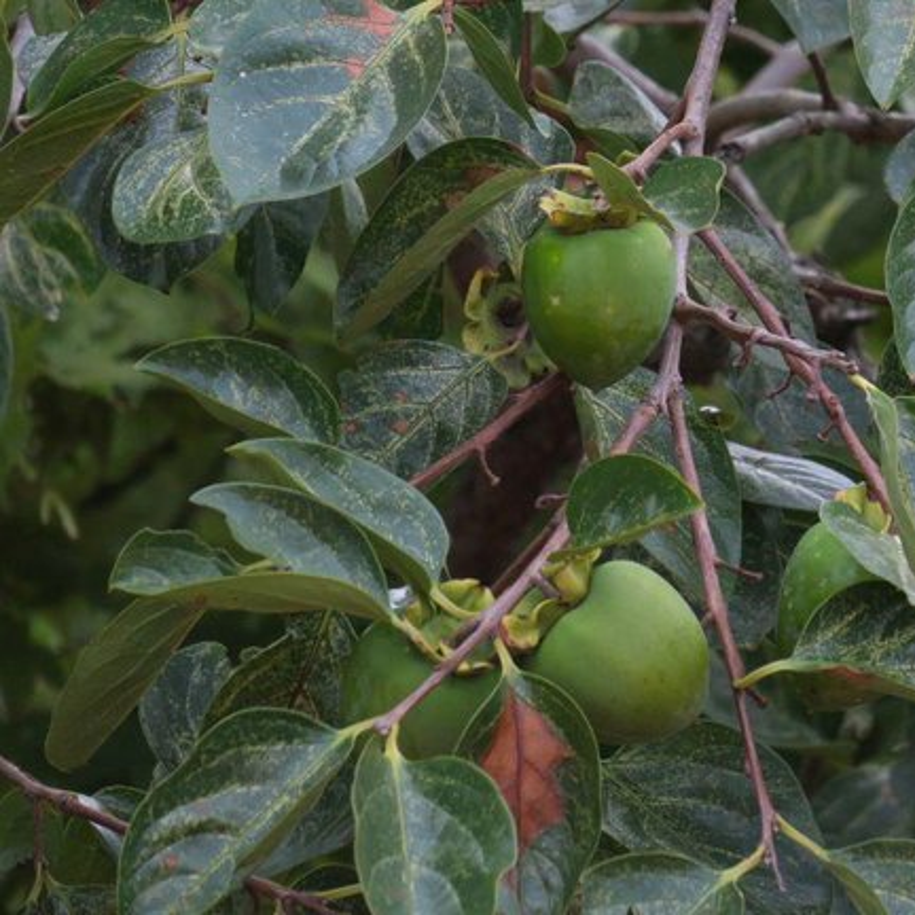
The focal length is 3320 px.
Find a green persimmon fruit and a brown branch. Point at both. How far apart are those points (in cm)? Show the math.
Green persimmon fruit: at (628, 655), depth ≈ 99.3 cm
Brown branch: at (723, 628), depth ≈ 102.4 cm
Difference across the image ≈ 2.8 cm
Depth difference = 102.4 - 99.3 = 3.1 cm
Total distance = sqrt(difference across the image^2 + depth difference^2) = sqrt(2.8^2 + 3.1^2) = 4.2 cm
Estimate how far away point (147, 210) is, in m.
1.12
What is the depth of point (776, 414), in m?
1.31
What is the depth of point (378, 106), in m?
1.06
